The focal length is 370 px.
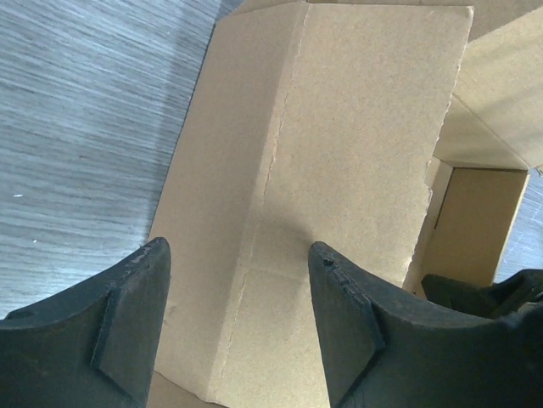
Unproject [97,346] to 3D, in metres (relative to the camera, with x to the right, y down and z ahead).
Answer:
(-0.036, 0.030, 0.073)

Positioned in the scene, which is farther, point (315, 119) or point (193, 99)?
point (193, 99)

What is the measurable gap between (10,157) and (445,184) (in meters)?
0.326

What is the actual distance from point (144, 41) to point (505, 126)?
216 mm

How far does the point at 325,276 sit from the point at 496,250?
241 millimetres

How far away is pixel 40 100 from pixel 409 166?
0.509 ft

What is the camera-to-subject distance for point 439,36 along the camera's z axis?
0.139 meters

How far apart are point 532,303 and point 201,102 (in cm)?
20.9

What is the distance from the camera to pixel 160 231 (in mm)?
184

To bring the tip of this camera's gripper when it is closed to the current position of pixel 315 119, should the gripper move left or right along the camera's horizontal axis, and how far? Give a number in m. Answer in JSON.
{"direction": "right", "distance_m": 0.030}

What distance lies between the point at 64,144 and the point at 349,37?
0.130 meters

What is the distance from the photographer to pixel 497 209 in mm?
307

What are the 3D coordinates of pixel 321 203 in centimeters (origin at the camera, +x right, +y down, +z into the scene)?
(2.0, 0.0, 14.8)

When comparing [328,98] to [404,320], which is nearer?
[404,320]

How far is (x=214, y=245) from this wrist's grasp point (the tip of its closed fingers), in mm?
17

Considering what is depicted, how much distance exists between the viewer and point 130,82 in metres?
0.172

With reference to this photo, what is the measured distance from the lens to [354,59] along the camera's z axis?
14.3cm

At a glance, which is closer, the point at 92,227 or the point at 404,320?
the point at 404,320

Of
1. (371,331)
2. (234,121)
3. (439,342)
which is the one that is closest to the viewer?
(439,342)

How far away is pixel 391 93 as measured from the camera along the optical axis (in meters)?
0.142

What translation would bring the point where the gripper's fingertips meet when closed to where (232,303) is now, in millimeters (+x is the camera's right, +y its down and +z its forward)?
(-3, 23, 5)

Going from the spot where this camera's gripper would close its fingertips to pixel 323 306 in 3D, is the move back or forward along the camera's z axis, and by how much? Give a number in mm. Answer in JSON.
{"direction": "back", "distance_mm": 26}

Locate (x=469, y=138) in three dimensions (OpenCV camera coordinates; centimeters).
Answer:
(13.8, -4.5, 26.6)

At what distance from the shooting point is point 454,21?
0.452 ft

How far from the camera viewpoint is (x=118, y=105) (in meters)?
0.170

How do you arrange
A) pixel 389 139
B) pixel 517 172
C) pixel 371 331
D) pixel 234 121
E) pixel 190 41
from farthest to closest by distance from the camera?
pixel 517 172, pixel 190 41, pixel 234 121, pixel 389 139, pixel 371 331

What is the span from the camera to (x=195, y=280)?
164 millimetres
